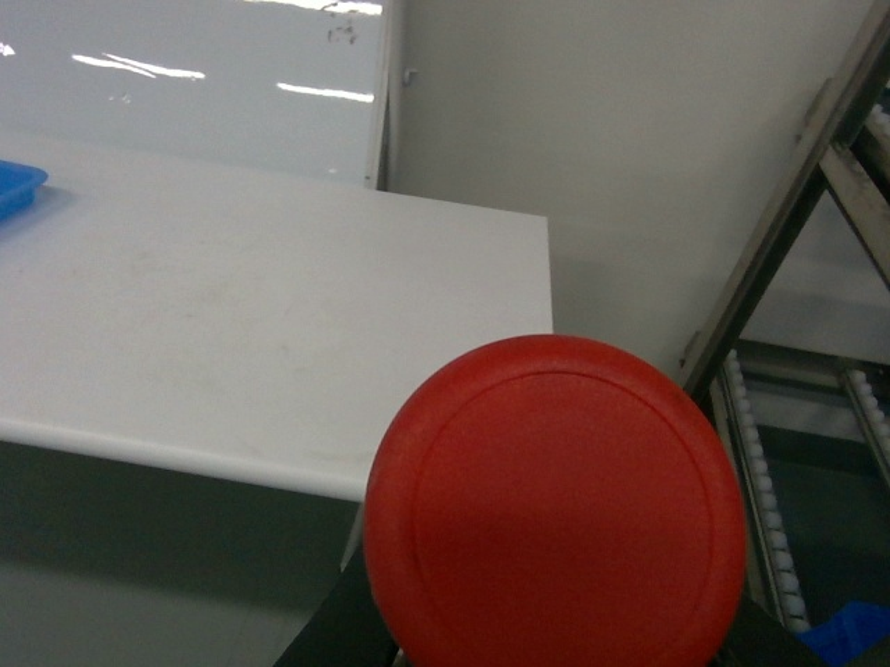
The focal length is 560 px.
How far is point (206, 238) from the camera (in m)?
0.62
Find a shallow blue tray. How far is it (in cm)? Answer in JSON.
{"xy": [17, 188], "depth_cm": 59.7}
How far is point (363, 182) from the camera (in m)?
0.78
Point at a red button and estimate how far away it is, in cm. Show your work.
Position in the image: (556, 507)
Opposite edges: (366, 500), (741, 500)
Size in the image = 741 - 366 = 375 px
True size ≈ 4.3 cm
Distance from the camera = focal length * true size / size in the image = 560 * 4.3 / 375 = 6.4 cm
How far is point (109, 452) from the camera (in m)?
0.40
